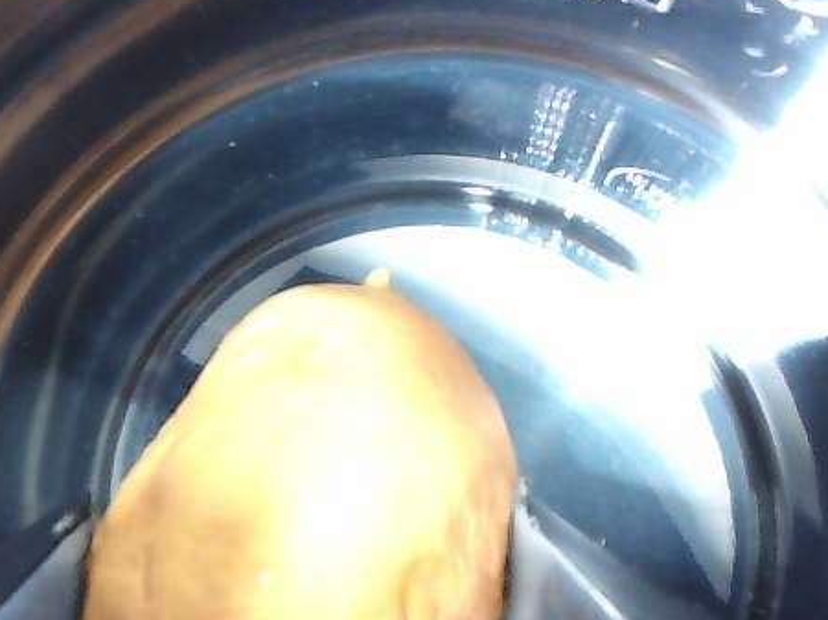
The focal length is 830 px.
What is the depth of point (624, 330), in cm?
17.5
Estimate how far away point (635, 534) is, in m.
0.17
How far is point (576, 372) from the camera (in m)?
0.18
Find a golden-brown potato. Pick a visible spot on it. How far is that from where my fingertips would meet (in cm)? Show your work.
Where the fingertips would meet: pixel (297, 514), depth ≈ 13.4 cm
Golden-brown potato: pixel (300, 539), depth ≈ 10.5 cm
Forward = object depth - fingertip depth = 10.5 - 13.4 = -2.9 cm
Right of the fingertips ≈ 0.0 cm
Down from the fingertips ≈ -0.2 cm
Total distance = √(forward² + right² + down²) = √((-2.9)² + 0.0² + (-0.2)²) = 2.9 cm
